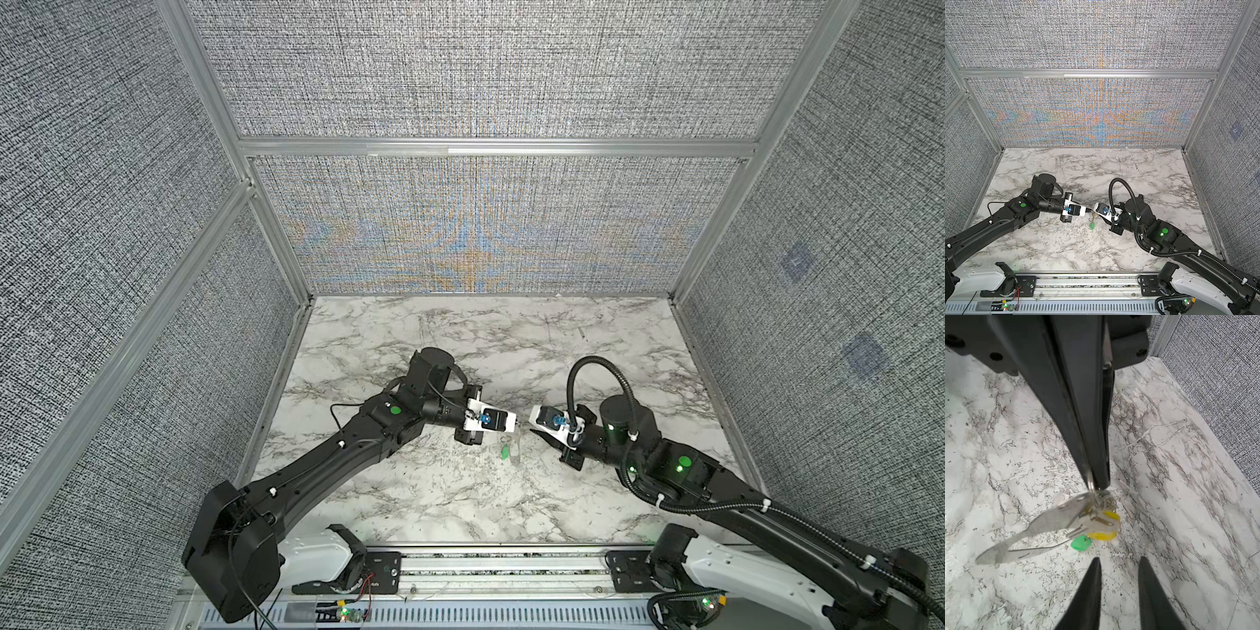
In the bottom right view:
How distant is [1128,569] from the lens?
0.293 m

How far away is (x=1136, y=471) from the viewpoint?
39.4 centimetres

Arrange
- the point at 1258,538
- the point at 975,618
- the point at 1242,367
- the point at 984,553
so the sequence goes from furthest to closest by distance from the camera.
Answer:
the point at 1242,367 → the point at 1258,538 → the point at 984,553 → the point at 975,618

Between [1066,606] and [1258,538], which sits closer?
[1066,606]

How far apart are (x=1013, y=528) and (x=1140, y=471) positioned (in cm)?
25.9

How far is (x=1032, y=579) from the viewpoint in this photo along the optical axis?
0.259 m

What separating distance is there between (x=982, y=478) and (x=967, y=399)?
0.565ft

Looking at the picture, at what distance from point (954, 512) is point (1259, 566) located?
1.879 ft

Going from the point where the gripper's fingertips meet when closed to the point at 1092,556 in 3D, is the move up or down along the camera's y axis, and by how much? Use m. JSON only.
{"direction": "down", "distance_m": 0.078}

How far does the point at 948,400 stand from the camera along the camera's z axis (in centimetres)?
35.9

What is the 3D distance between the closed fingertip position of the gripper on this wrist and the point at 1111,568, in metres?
0.216

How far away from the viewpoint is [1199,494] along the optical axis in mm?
412

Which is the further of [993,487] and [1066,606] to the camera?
[993,487]

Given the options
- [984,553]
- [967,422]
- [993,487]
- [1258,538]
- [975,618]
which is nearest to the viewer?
[975,618]

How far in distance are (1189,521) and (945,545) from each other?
40.5cm

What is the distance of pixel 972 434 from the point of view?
33.7cm

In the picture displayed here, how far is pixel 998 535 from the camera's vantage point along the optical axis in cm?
27.4

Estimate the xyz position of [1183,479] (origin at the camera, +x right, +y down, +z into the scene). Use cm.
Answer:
(20.2, 1.5, 42.2)

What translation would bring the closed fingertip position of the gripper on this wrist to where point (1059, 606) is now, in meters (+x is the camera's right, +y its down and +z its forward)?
(-0.065, 0.121, 0.156)

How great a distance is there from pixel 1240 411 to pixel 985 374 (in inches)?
27.74

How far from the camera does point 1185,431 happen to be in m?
0.522

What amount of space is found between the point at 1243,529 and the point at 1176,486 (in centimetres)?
18.9

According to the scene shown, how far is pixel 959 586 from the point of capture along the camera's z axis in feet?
0.786

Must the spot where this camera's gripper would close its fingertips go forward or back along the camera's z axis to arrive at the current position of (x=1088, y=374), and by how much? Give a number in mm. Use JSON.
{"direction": "back", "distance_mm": 24}

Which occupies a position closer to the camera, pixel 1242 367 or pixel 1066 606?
pixel 1066 606

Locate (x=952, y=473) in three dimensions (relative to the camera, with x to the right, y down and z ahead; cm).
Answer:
(-22.9, 0.0, 29.9)

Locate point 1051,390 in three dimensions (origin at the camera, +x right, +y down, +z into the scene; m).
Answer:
(-0.020, -0.032, 0.075)
